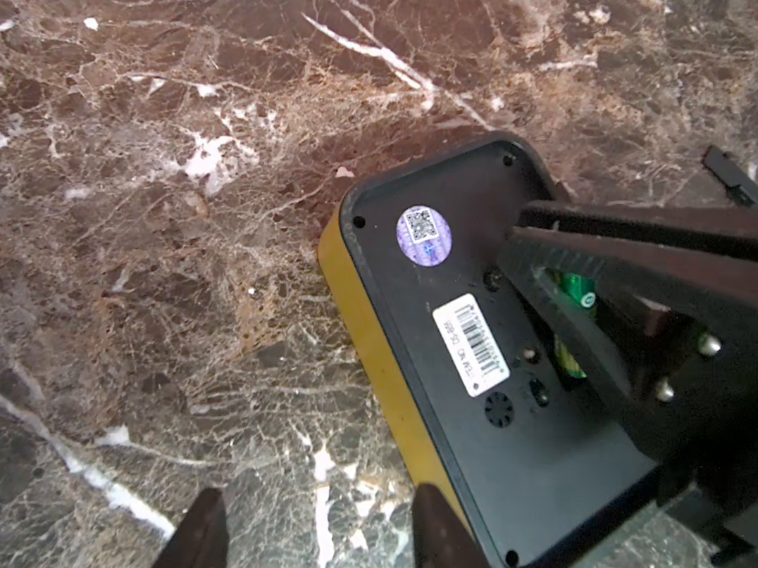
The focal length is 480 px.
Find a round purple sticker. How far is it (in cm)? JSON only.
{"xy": [423, 229], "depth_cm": 18.8}
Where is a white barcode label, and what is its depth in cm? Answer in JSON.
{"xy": [475, 352], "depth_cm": 17.7}
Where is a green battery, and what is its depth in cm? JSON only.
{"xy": [578, 297], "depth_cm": 17.4}
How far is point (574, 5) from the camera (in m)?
0.299
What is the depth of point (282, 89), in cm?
23.5
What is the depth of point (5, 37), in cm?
21.2
